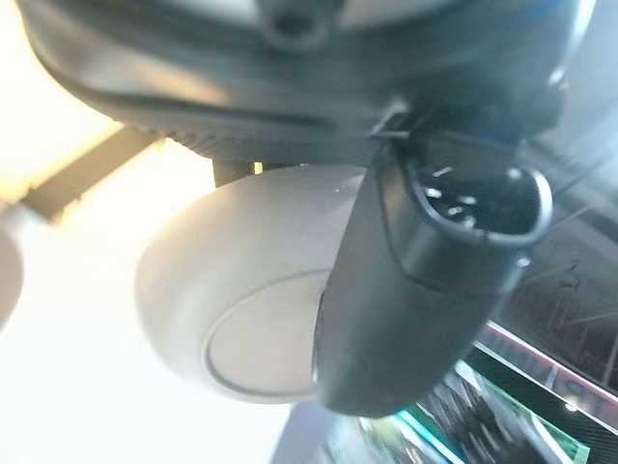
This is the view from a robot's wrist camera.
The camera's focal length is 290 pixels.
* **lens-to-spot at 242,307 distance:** 86 mm.
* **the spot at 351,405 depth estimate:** 79 mm.
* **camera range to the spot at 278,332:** 101 mm.
